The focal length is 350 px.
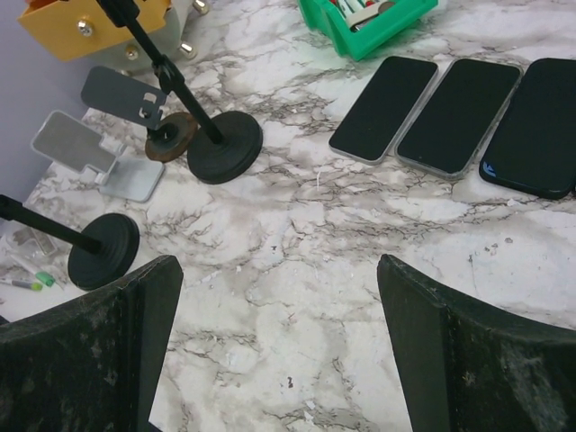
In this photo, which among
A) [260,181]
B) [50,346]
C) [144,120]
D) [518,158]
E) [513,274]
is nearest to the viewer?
[50,346]

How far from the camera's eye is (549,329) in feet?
0.232

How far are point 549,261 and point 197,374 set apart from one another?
0.339 metres

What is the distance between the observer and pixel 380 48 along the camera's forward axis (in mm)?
463

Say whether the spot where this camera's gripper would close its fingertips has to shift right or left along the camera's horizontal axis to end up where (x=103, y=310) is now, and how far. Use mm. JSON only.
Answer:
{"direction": "left", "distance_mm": 42}

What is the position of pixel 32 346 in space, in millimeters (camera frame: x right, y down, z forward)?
(-48, 24, 65)

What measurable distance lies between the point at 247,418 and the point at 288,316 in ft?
0.321

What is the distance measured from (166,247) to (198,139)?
0.508ft

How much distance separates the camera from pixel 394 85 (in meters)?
0.415

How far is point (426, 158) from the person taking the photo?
1.166 ft

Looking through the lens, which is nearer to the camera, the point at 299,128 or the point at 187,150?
the point at 299,128

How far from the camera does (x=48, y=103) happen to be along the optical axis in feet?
2.207

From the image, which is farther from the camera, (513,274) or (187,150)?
(187,150)

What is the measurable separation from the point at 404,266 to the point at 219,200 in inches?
13.96

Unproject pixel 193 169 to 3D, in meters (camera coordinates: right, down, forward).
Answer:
(-0.130, -0.066, 0.474)

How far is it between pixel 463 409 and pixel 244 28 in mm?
657

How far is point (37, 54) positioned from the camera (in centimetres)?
64.3

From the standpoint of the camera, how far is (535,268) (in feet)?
0.943

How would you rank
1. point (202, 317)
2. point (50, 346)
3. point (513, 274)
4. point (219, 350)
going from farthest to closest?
point (202, 317) > point (219, 350) > point (513, 274) > point (50, 346)

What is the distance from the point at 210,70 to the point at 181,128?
12.8 centimetres

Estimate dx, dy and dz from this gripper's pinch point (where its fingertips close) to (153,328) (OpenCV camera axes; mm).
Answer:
(-41, 18, -30)

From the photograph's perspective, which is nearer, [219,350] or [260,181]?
[219,350]

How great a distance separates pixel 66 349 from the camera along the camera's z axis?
0.244ft

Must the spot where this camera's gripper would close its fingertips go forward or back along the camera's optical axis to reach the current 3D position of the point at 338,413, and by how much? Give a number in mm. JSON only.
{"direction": "forward", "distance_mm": 146}

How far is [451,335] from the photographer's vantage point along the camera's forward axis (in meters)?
0.081

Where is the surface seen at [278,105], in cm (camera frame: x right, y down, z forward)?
(-1.7, -15.6, 48.7)

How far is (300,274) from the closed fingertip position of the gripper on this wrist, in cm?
21.9
